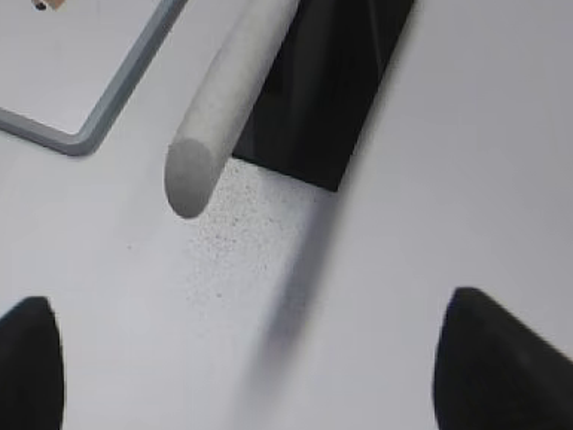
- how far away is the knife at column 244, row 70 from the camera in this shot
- Roughly 0.259 metres from the viewpoint.
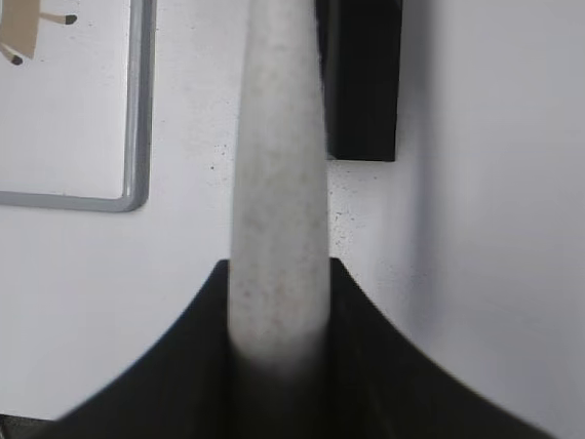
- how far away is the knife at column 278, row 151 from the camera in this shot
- Roughly 0.088 metres from the viewpoint.
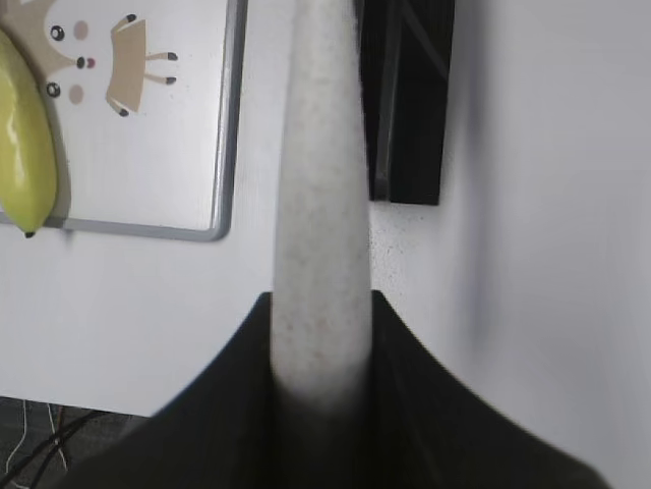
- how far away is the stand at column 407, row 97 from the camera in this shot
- Roughly 0.308 metres from the viewpoint.
